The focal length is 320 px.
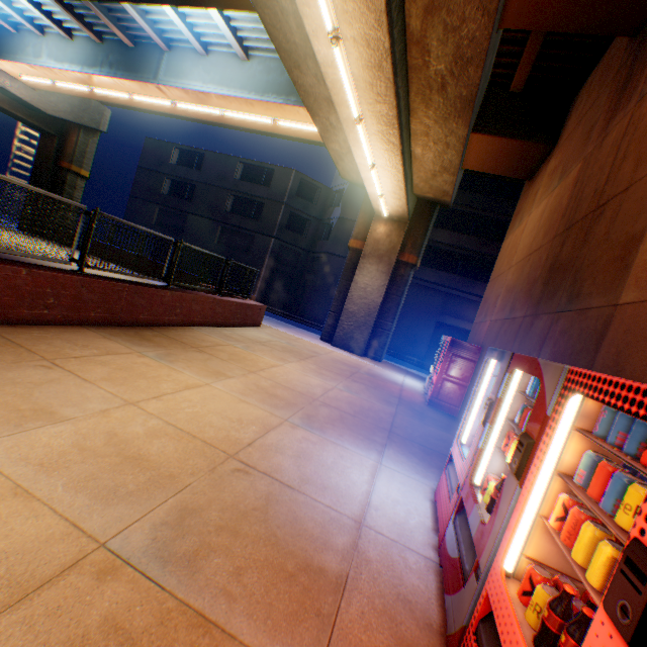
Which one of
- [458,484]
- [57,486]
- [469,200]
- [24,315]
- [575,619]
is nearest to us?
[575,619]

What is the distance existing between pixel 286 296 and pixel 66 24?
20.7 metres

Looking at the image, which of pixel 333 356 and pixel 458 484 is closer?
pixel 458 484

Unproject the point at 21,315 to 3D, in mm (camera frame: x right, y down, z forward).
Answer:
(-4872, -122, 5223)

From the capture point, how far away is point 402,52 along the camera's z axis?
5934 mm

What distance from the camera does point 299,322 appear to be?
79.6 feet

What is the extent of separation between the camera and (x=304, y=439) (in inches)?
178

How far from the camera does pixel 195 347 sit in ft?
23.9

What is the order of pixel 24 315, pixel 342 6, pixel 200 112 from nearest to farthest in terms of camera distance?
1. pixel 342 6
2. pixel 24 315
3. pixel 200 112

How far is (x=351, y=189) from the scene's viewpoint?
26188 mm

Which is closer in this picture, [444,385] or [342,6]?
[342,6]

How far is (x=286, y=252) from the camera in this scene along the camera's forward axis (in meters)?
29.2

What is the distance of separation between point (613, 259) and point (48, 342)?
759 cm

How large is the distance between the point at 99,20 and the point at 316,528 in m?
18.2

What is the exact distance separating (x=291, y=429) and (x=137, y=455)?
6.95ft

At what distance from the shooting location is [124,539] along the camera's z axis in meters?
2.18

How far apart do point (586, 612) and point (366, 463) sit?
3217 millimetres

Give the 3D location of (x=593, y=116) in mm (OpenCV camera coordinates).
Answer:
(5094, -3894, 6094)

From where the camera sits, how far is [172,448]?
3334 mm

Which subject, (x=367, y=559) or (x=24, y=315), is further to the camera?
(x=24, y=315)

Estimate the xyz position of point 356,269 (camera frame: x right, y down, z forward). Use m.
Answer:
(1.51, -2.49, 14.87)

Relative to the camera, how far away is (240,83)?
11312 millimetres

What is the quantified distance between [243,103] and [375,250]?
7.45 meters
